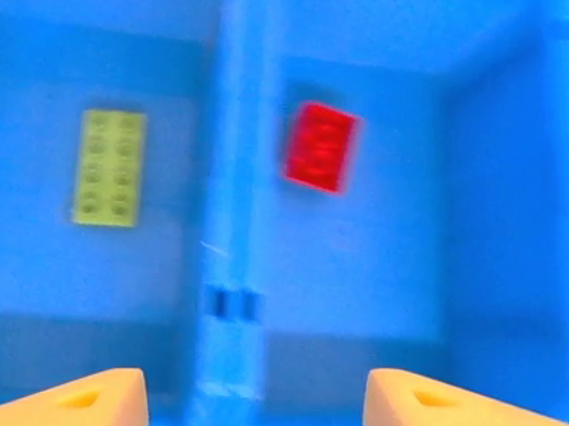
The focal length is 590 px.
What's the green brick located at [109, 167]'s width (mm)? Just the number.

34

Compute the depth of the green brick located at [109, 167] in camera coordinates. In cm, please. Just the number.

31.6

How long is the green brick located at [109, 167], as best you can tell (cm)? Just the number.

6.4

